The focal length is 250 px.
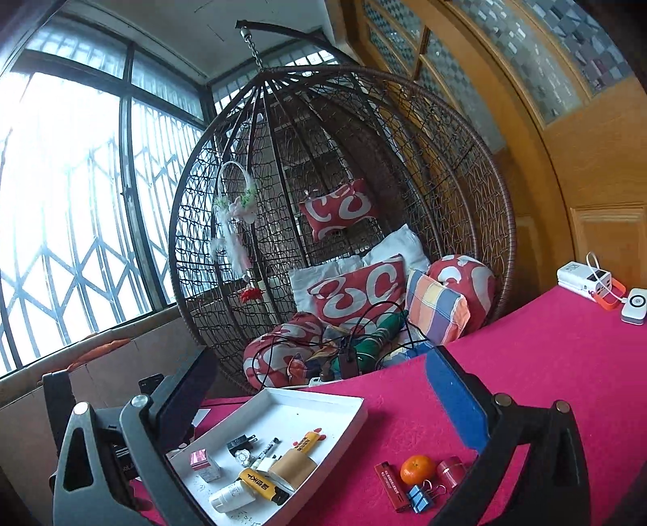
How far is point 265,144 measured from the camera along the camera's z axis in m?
0.87

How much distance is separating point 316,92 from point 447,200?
0.59 meters

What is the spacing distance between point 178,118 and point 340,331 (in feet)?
5.55

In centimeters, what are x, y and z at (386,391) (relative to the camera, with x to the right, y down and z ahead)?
(11.6, 20.7, 39.5)

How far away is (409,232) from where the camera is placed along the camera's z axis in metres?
0.92

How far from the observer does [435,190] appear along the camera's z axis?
809mm

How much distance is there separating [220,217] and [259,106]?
1.378 ft

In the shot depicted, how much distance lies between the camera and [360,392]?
0.42 meters

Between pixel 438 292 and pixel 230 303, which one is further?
pixel 230 303

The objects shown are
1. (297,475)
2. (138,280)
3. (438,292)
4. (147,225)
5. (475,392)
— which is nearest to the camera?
(475,392)

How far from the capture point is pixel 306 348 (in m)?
0.69

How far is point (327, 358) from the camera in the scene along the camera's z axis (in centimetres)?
66.9

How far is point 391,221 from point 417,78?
0.65 m

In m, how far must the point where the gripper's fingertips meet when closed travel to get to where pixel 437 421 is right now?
0.27

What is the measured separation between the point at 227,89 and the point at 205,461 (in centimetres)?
239.4

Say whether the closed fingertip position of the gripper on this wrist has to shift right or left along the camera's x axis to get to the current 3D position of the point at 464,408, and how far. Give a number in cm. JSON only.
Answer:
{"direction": "right", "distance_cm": 5.1}

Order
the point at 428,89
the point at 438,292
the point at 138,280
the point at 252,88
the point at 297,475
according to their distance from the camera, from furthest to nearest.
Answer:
the point at 138,280
the point at 428,89
the point at 252,88
the point at 438,292
the point at 297,475

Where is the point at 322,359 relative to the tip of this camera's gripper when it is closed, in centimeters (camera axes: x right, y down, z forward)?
(0.3, 19.8, 52.6)

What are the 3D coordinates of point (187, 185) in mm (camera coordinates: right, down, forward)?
(-426, -282, 682)

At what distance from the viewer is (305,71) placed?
22.78 inches

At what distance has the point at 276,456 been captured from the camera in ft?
1.02

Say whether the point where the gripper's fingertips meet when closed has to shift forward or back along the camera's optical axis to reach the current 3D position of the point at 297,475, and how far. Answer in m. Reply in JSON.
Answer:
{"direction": "forward", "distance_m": 0.098}

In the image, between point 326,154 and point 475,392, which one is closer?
point 475,392

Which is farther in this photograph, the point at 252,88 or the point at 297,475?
the point at 252,88

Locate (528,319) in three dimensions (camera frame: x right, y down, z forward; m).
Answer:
(0.404, 0.089, 0.354)

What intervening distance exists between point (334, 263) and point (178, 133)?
139.8 centimetres

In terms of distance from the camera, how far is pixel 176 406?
69 millimetres
